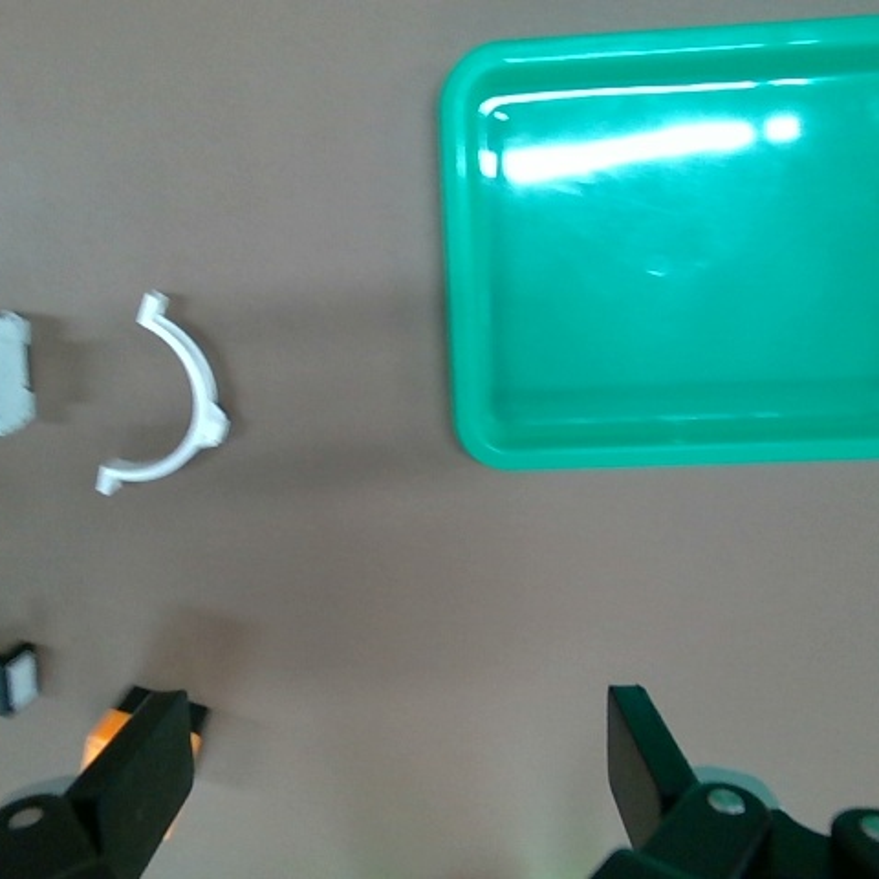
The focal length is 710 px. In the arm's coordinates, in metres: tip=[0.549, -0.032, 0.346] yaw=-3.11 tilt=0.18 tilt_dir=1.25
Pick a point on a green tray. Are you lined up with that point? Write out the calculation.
Green tray: at (720, 233)
Spot straight below the gripper: (455, 391)
Gap right in the image ≈ 0.171 m
Gap up in the image ≈ 0.102 m
Image right, in the arm's axes = (cos(yaw), sin(yaw)) = (cos(-3.11), sin(-3.11)) = (-1.000, -0.032)
Image up, in the arm's axes = (-sin(yaw), cos(yaw)) = (0.032, -1.000)
Move = gap right × image right + gap up × image up = 0.171 × (-1.000, -0.032) + 0.102 × (0.032, -1.000) = (-0.168, -0.107) m
Target = tip + move = (0.549, -0.032) + (-0.168, -0.107) = (0.381, -0.139) m
Length of the move = √((-0.168)² + (-0.107)²) = 0.199 m
Lined up (within 0.02 m)? 0.199 ≥ 0.02, so no
